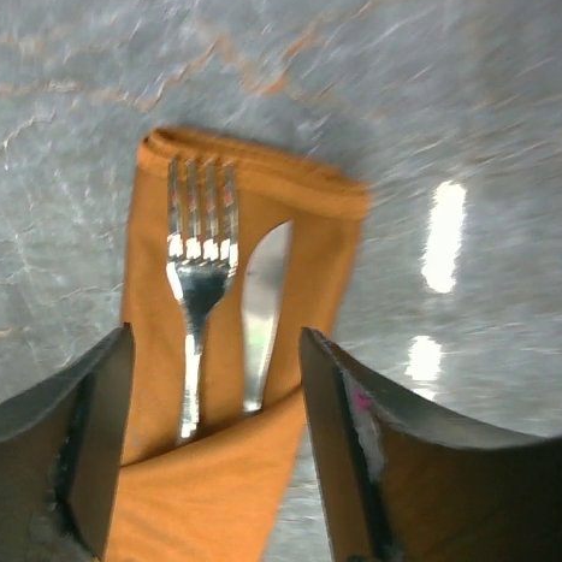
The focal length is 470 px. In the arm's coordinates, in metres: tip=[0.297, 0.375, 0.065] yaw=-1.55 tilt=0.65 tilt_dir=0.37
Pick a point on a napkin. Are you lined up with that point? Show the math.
Napkin: pixel (199, 501)
Going straight down, the gripper lands at: (240, 305)
Offset right in the picture ≈ -0.019 m
Offset up in the picture ≈ -0.096 m
Picture right, in the arm's axes = (cos(yaw), sin(yaw)) = (cos(-1.55), sin(-1.55)) = (0.021, -1.000)
Picture up, in the arm's axes = (-sin(yaw), cos(yaw)) = (1.000, 0.021)
Move = offset right × picture right + offset up × picture up = -0.019 × (0.021, -1.000) + (-0.096) × (1.000, 0.021) = (-0.096, 0.017) m
Target = tip + move = (0.297, 0.375) + (-0.096, 0.017) = (0.201, 0.392) m
Distance to move = √((-0.096)² + 0.017²) = 0.097 m
Lined up (within 0.02 m)? 0.097 ≥ 0.02, so no
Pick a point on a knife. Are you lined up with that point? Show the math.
Knife: pixel (266, 267)
Going straight down, the gripper lands at: (240, 305)
Offset right in the picture ≈ 0.010 m
Offset up in the picture ≈ 0.015 m
Picture right, in the arm's axes = (cos(yaw), sin(yaw)) = (cos(-1.55), sin(-1.55)) = (0.021, -1.000)
Picture up, in the arm's axes = (-sin(yaw), cos(yaw)) = (1.000, 0.021)
Move = offset right × picture right + offset up × picture up = 0.010 × (0.021, -1.000) + 0.015 × (1.000, 0.021) = (0.015, -0.010) m
Target = tip + move = (0.297, 0.375) + (0.015, -0.010) = (0.312, 0.365) m
Distance to move = √(0.015² + (-0.010)²) = 0.018 m
Lined up (within 0.02 m)? 0.018 < 0.02, so yes
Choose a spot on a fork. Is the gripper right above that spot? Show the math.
Fork: pixel (202, 261)
Going straight down, the gripper lands at: (240, 305)
Offset right in the picture ≈ -0.014 m
Offset up in the picture ≈ 0.017 m
Picture right, in the arm's axes = (cos(yaw), sin(yaw)) = (cos(-1.55), sin(-1.55)) = (0.021, -1.000)
Picture up, in the arm's axes = (-sin(yaw), cos(yaw)) = (1.000, 0.021)
Move = offset right × picture right + offset up × picture up = -0.014 × (0.021, -1.000) + 0.017 × (1.000, 0.021) = (0.017, 0.014) m
Target = tip + move = (0.297, 0.375) + (0.017, 0.014) = (0.314, 0.389) m
Distance to move = √(0.017² + 0.014²) = 0.022 m
Lined up (within 0.02 m)? 0.022 ≥ 0.02, so no
